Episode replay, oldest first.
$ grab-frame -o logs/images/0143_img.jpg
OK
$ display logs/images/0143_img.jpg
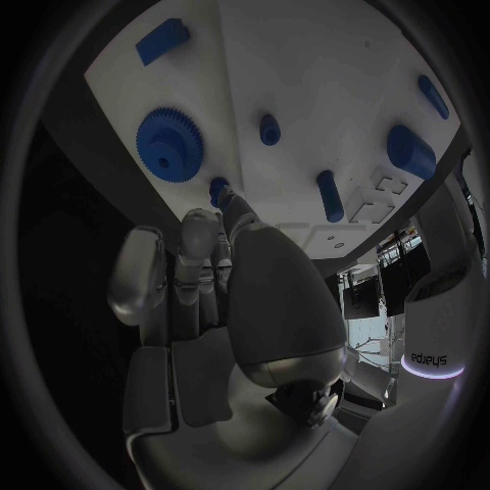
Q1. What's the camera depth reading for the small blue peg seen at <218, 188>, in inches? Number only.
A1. 5.3

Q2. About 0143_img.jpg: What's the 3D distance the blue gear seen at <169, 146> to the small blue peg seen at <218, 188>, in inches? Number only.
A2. 2.3

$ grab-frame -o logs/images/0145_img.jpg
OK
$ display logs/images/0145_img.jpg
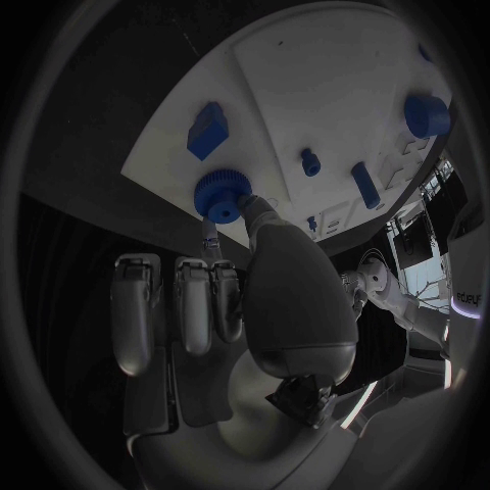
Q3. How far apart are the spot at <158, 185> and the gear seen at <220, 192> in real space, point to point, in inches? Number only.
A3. 2.4

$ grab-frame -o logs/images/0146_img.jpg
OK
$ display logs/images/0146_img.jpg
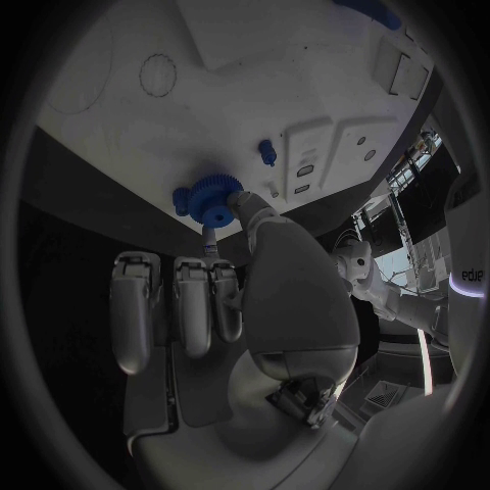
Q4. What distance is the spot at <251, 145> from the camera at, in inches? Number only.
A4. 4.6

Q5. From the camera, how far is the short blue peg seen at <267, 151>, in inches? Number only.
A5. 4.5

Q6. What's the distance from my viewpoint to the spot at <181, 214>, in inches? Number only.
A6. 5.5

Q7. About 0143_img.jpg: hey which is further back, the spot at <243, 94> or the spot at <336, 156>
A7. spot at <336, 156>

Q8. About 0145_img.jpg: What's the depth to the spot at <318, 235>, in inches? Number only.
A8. 11.6

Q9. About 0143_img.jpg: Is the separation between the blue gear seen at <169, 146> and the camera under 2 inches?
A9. no

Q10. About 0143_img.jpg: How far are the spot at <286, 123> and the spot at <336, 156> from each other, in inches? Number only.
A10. 2.1

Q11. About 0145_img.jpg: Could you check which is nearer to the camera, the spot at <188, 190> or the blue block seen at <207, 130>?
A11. blue block seen at <207, 130>

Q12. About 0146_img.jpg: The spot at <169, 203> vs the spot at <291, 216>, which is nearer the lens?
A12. spot at <169, 203>

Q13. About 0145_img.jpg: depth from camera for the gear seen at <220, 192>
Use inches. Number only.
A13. 4.7

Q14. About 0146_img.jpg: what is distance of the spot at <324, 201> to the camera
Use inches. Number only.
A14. 10.9

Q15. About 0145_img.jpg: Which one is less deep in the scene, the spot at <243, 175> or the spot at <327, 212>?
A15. spot at <243, 175>

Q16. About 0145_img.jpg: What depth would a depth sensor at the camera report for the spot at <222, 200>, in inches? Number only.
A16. 4.7

